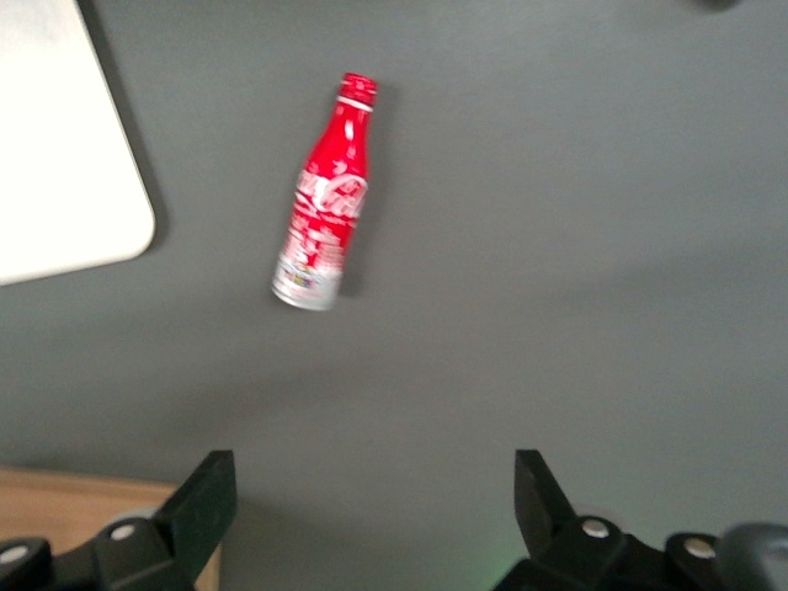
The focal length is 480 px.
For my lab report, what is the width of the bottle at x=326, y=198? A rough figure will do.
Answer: approx. 5 centimeters
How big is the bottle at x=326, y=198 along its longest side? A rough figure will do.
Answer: approx. 19 centimeters
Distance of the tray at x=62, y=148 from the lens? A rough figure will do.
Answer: approx. 38 centimeters
